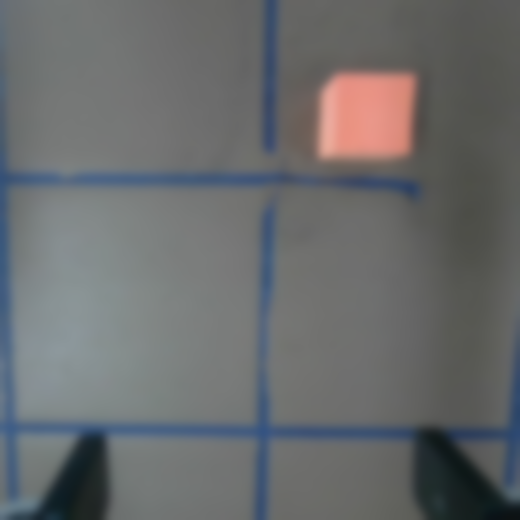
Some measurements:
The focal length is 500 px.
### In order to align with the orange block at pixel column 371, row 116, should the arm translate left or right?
That's right.

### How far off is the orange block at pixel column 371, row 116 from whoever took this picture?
Approximately 15.3 in.

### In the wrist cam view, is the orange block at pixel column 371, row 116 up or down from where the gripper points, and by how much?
Looks like 5.7 in up.

